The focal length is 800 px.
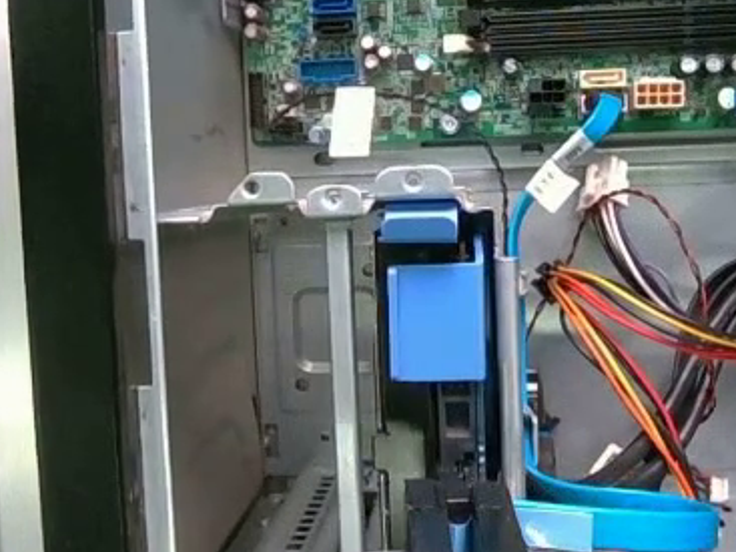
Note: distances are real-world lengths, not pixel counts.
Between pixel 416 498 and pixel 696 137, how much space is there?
21.4cm

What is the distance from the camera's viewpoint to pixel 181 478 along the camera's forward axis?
0.241 metres

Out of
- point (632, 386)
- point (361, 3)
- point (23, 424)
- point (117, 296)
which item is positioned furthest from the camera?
point (23, 424)

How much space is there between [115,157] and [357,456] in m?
0.086

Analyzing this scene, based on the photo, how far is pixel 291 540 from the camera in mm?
269

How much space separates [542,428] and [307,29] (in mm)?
186

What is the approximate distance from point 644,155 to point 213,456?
19.6cm

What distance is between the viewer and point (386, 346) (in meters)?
0.179

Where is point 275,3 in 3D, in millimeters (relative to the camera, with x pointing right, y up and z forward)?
(-36, 108, 307)

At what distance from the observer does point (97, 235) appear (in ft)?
0.551

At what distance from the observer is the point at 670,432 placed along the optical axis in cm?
25.3

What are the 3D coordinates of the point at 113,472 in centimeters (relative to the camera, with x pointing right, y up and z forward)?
(-5.4, -4.1, 17.4)

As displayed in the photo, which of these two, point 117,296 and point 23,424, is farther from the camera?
point 23,424

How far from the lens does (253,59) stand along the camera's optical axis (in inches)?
12.28

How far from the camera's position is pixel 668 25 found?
0.932 ft

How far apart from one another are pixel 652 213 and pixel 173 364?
190mm

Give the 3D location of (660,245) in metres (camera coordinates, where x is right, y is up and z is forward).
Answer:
(0.117, 0.012, 0.310)

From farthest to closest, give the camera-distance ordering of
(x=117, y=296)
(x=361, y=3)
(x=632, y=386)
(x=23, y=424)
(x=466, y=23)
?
(x=23, y=424)
(x=361, y=3)
(x=466, y=23)
(x=632, y=386)
(x=117, y=296)

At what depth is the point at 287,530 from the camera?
27.7 centimetres

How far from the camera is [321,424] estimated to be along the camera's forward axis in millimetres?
343

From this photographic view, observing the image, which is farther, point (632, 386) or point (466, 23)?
point (466, 23)
